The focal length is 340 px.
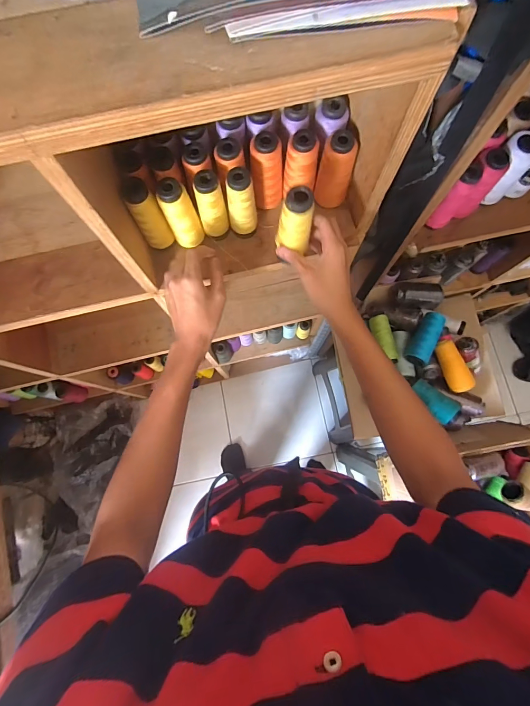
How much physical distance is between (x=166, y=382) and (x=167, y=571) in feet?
0.651

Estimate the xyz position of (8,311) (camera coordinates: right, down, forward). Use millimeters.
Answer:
(-378, -61, 507)

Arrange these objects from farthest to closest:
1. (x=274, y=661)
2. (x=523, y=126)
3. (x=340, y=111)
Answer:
(x=523, y=126) → (x=340, y=111) → (x=274, y=661)

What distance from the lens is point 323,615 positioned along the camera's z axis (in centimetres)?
22.8

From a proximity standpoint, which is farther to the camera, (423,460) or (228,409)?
(228,409)

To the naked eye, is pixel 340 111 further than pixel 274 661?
Yes

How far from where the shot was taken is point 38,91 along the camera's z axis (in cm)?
24.7

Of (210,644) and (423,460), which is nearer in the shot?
(210,644)

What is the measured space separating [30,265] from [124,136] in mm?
365

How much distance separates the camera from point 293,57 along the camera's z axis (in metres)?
0.251

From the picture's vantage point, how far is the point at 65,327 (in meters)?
0.824

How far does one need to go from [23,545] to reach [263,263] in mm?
1396

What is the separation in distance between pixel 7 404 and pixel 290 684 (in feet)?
4.037

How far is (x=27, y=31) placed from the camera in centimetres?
25.7

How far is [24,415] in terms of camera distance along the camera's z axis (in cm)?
118.7

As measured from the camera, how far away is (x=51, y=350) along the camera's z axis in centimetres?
80.6

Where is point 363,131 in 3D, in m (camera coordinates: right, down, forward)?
(0.128, -0.286, 0.443)

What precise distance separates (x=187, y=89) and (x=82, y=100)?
75 mm

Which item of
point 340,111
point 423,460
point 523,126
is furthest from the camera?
point 523,126

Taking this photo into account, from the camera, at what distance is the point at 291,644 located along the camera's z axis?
0.215 metres

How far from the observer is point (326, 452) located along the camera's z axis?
1.398 meters

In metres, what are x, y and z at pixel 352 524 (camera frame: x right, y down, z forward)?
(0.095, 0.186, 0.373)

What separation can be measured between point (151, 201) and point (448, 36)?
0.343 metres
